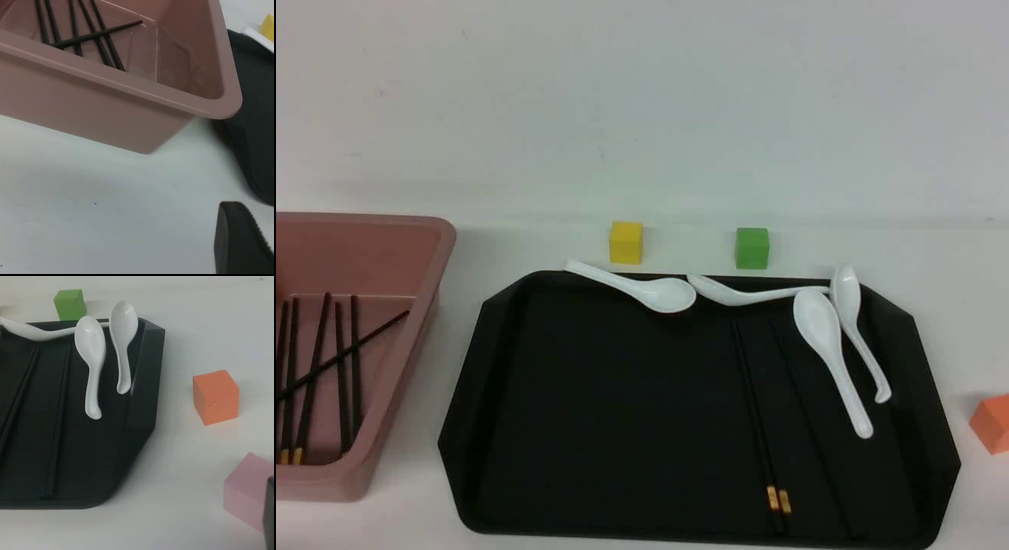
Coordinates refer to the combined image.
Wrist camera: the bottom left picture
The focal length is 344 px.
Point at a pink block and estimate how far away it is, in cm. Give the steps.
Position in the image: (246, 489)
Endpoints: (238, 518), (267, 460)
Size in the image = √((267 - 238)² + (518 - 460)²) = 65 px
Actual size ≈ 4.5 cm
Depth = focal length × actual size / size in the image = 344 × 4.5 / 65 = 23.8 cm
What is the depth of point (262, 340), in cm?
40.9
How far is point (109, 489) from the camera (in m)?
0.266
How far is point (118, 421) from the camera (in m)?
0.325
